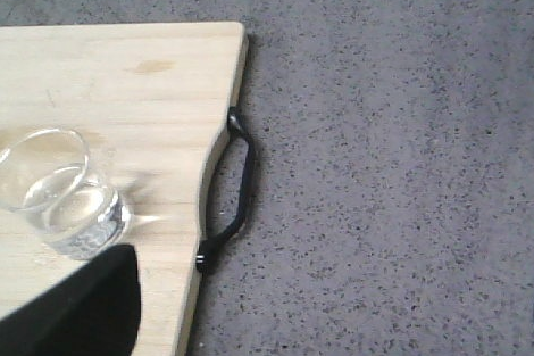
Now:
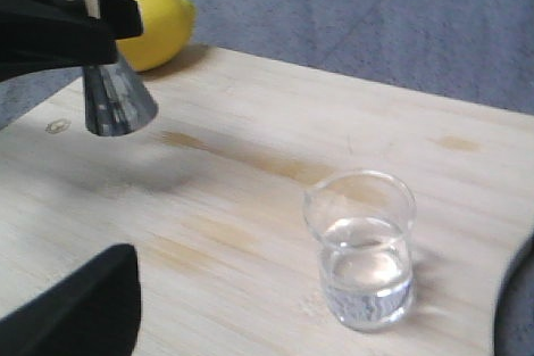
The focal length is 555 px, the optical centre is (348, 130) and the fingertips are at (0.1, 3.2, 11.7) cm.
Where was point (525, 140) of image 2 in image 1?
[211, 46]
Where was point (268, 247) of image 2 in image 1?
out of view
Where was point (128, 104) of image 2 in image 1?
out of view
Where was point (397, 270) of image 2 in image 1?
[101, 198]
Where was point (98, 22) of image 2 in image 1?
out of view
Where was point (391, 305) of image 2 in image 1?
[109, 228]
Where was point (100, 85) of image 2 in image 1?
out of view
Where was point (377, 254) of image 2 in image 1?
[82, 194]
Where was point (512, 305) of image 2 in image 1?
[221, 186]
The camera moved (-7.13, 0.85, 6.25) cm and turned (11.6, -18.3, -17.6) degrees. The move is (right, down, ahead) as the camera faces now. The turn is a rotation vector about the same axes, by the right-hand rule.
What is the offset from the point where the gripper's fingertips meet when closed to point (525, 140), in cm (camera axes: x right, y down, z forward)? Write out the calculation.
In image 1: (211, 46)
Lens distortion: small
Without the rotation = (211, 46) rotated by (-11.6, 18.3, 17.6) degrees = (403, 149)
Disparity in x = 403 - 525 = -122 px
Pixels from centre = 403 - 348 = 55 px
Depth = (focal length × move right - pixels from centre × move ahead) / disparity = (555 × (-7.13) - 55 × 6.25) / (-122) = (-3957.15 - 343.75) / (-122) = -4300.9 / (-122) = 35.3 cm
Right of the camera = (x - centre x) × depth / focal length = (525 - 348) × 35.3 / 555 = 11.3 cm
Down from the camera = (y - centre y) × depth / focal length = (140 - 130) × 35.3 / 555 = 0.6 cm
From the fingertips = (right, down, depth) - fingertips = (11.3, 0.6, 35.3) - (0.1, 3.2, 11.7) = (11.2, -2.6, 23.6) cm
Would closing now pinch that exact spot? no
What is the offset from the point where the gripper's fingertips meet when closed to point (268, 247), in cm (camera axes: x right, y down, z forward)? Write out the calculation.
In image 1: out of view, so can't triangulate
Depth ≈ 30.5 cm
Right of the camera = (x - centre x) × depth / focal length = (268 - 348) × 30.5 / 555 = -4.4 cm
Down from the camera = (y - centre y) × depth / focal length = (247 - 130) × 30.5 / 555 = 6.4 cm
From the fingertips = (right, down, depth) - fingertips = (-4.4, 6.4, 30.5) - (0.1, 3.2, 11.7) = (-4.5, 3.2, 18.8) cm
Would closing now pinch that exact spot? no
